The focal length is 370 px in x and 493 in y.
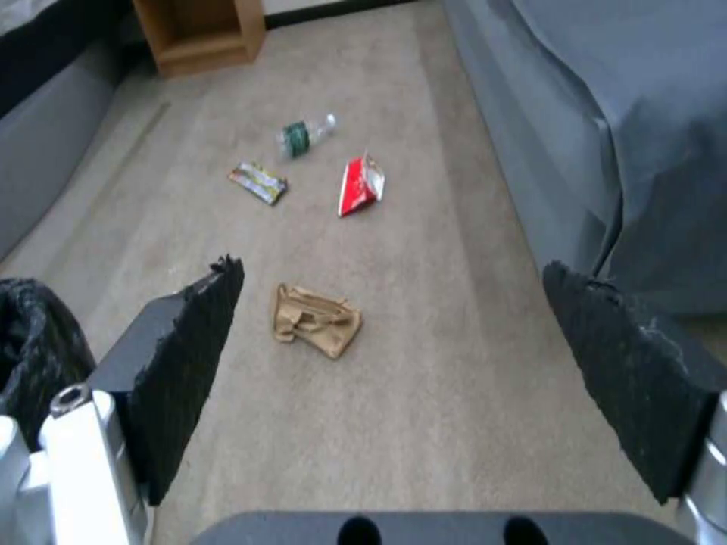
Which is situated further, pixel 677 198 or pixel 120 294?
pixel 120 294

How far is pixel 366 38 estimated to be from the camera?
1489 millimetres

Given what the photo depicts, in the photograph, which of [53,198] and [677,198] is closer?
[677,198]

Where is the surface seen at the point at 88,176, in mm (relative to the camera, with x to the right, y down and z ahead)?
(-852, -219, 1126)

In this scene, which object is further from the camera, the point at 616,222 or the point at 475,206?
the point at 475,206

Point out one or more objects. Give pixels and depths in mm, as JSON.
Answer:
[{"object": "tan paper", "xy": [315, 322], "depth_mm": 637}, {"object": "yellow-black wrapper", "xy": [257, 181], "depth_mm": 964}, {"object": "red-and-white wrapper", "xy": [360, 185], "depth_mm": 861}, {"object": "bottle", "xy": [303, 135], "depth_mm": 1000}]

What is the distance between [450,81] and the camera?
1.168 meters

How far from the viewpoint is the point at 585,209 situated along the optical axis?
0.471 meters

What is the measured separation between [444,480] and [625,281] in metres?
0.298

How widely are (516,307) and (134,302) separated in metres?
0.760

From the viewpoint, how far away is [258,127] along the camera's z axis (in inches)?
45.76

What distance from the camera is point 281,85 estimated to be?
4.393 ft

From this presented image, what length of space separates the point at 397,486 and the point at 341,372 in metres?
0.168

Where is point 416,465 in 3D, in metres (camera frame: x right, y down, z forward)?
(0.071, 0.199, 0.503)

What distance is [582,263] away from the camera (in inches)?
19.70

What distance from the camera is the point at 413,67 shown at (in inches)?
49.97

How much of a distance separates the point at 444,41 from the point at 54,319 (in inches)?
53.08

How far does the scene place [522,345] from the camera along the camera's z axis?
0.590 meters
